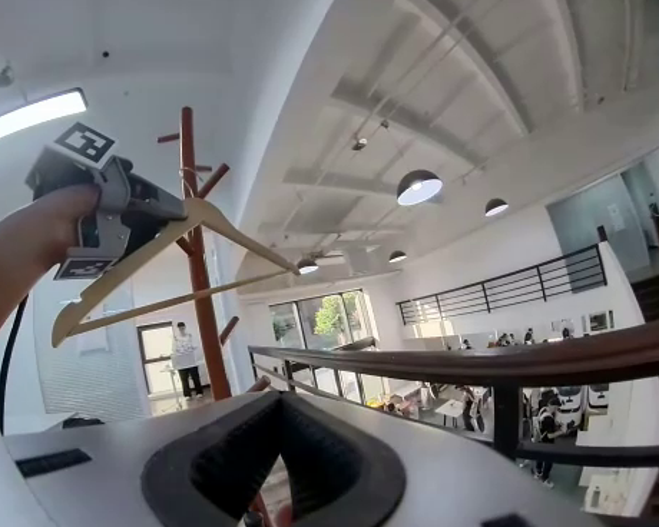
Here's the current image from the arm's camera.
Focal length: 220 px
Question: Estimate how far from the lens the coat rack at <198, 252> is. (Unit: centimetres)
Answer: I'd say 33.5 centimetres.

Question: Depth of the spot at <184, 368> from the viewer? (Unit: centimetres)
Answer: Looks like 332.6 centimetres.

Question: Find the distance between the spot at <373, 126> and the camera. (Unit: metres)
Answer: 2.755 metres or so.

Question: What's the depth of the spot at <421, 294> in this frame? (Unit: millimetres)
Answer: Roughly 6585 millimetres from the viewpoint.

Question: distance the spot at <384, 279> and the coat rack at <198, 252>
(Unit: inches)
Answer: Close to 285.6 inches.

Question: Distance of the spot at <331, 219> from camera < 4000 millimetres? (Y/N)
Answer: N.

